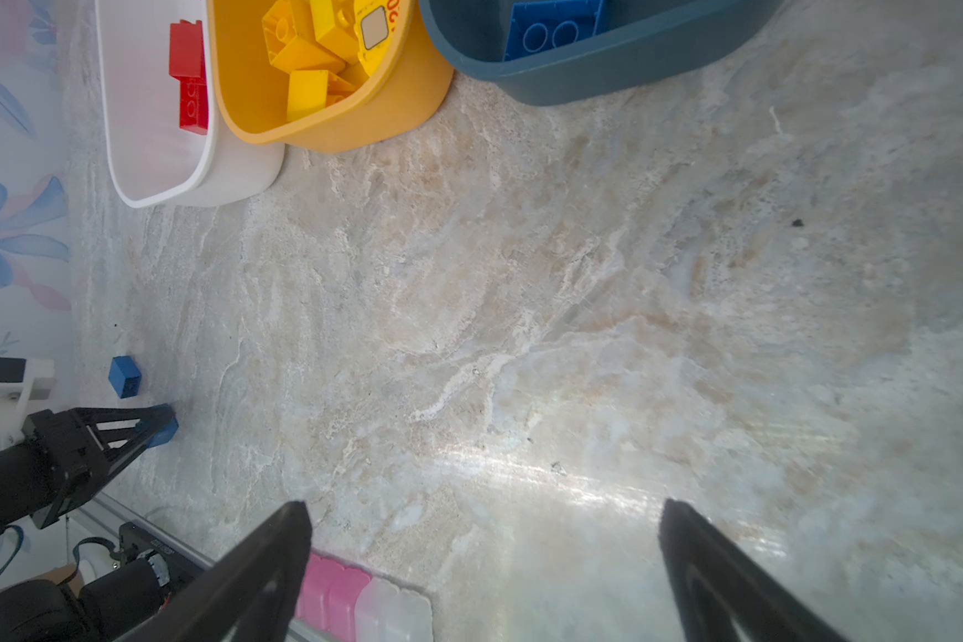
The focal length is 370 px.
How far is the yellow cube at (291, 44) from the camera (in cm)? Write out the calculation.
Actual span ≈ 3.7 cm
Opposite edges: (269, 59), (314, 30)
Span in the image = sqrt((314 - 269)^2 + (59 - 30)^2) = 54 px
Distance from the camera = focal length * actual span / span in the image = 370 * 3.7 / 54 = 25.4 cm
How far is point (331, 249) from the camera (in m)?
0.298
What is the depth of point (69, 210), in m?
0.560
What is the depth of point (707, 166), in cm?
18.0
